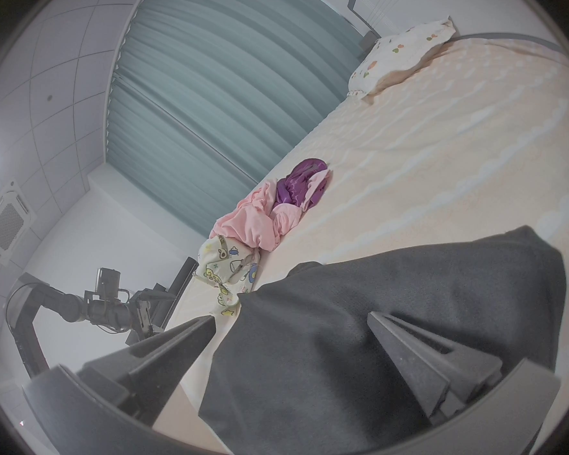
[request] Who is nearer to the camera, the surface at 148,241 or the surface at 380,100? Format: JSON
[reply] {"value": "surface at 380,100"}
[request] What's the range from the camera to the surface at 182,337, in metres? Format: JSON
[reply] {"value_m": 0.060}
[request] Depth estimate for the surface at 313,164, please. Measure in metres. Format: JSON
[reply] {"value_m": 0.376}
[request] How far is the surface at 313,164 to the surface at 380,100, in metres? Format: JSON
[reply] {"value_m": 0.310}
